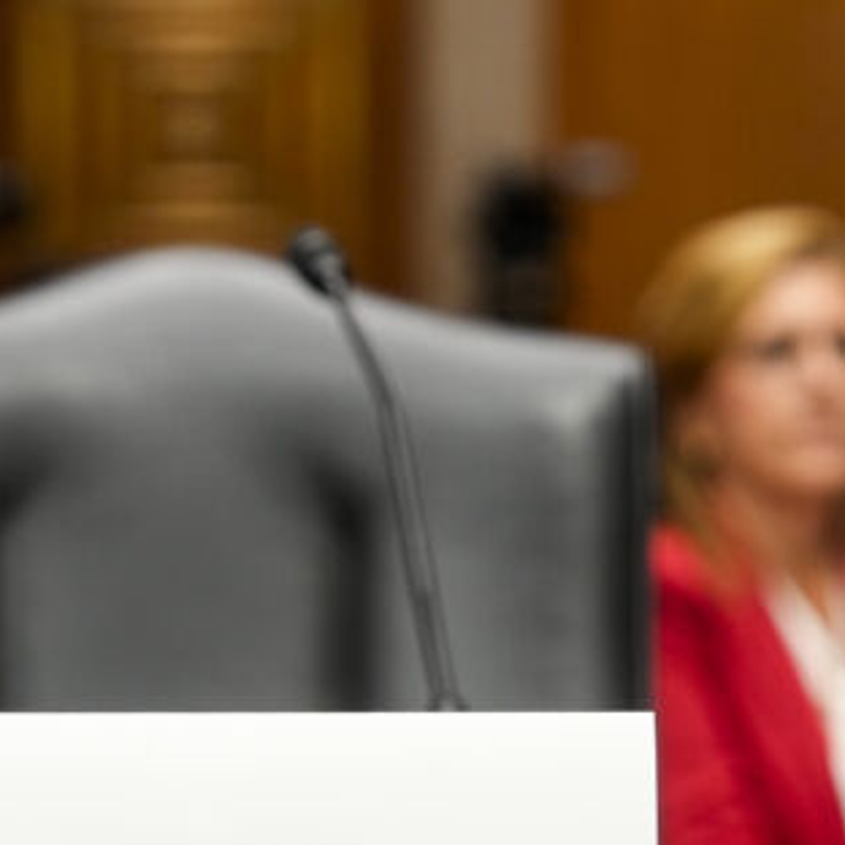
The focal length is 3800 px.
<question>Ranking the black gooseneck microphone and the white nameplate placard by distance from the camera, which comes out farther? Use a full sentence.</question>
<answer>Checking the black gooseneck microphone against the white nameplate placard, the farther from the camera turns out to be the black gooseneck microphone.</answer>
